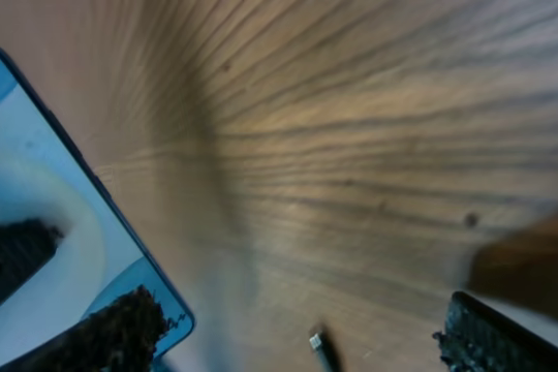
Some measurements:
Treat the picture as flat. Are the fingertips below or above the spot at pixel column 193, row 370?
above
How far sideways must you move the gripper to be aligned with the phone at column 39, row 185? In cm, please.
9.9 centimeters left
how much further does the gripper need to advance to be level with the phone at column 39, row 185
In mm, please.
39 millimeters
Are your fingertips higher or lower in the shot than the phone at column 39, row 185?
lower
